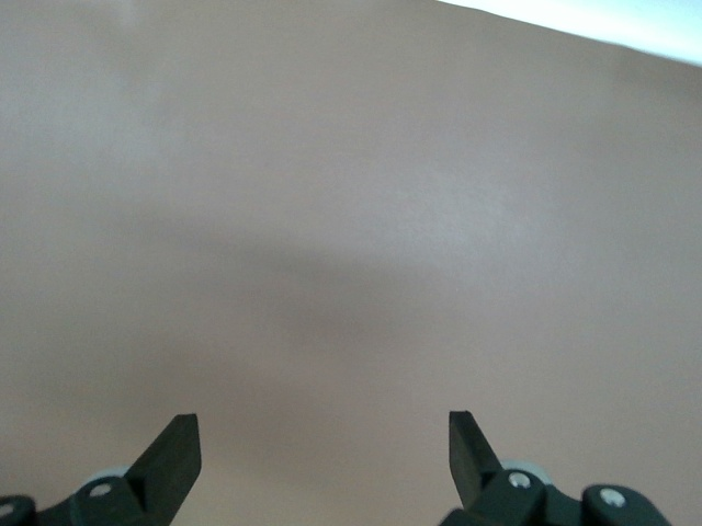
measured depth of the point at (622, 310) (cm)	59.4
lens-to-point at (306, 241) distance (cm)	63.5
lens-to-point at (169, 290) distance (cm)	66.3
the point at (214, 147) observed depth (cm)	64.0
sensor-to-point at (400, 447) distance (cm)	64.2
